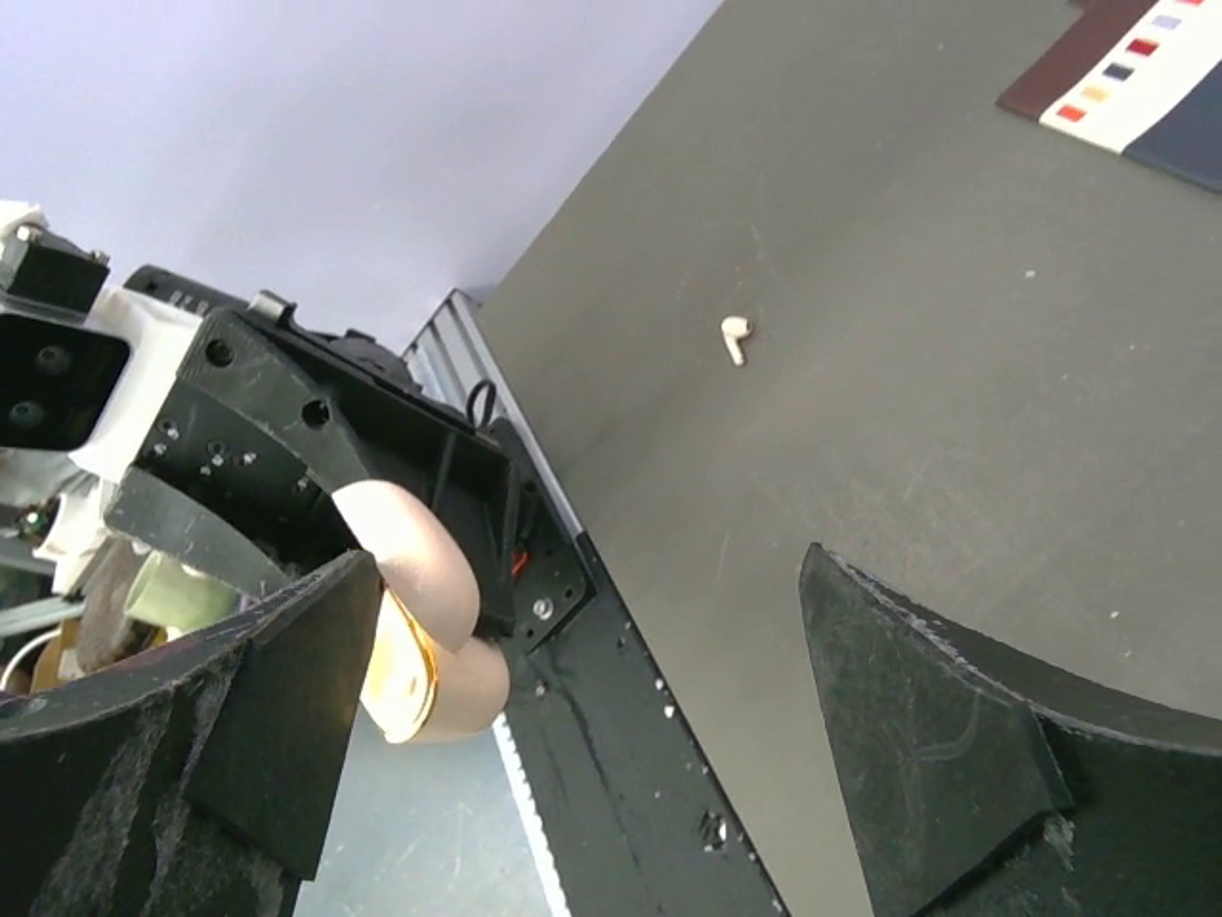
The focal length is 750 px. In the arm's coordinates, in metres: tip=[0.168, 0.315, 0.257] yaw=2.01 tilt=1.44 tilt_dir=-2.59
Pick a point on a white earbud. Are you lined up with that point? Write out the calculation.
White earbud: at (736, 329)
Where the gripper would land, going straight down: (972, 738)
Error right in the image ≈ -0.080 m
Error up in the image ≈ 0.254 m
Image right, in the arm's axes = (cos(yaw), sin(yaw)) = (cos(2.01), sin(2.01)) = (-0.425, 0.905)
Image up, in the arm's axes = (-sin(yaw), cos(yaw)) = (-0.905, -0.425)
Move = error right × image right + error up × image up = -0.080 × (-0.425, 0.905) + 0.254 × (-0.905, -0.425) = (-0.196, -0.180) m
Target = tip + move = (0.168, 0.315) + (-0.196, -0.180) = (-0.028, 0.135) m
Length of the move = √((-0.196)² + (-0.180)²) = 0.266 m
Lined up (within 0.02 m)? 0.266 ≥ 0.02, so no
